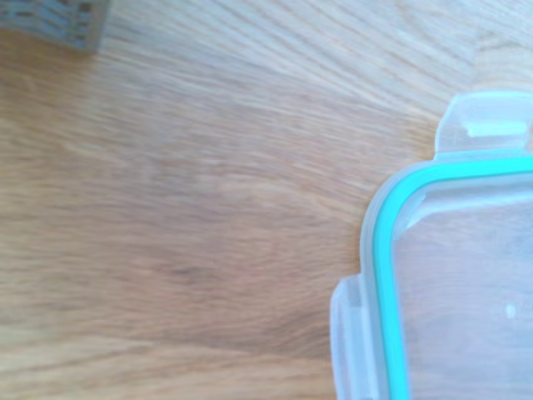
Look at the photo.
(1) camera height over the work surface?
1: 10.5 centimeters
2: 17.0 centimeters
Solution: 2
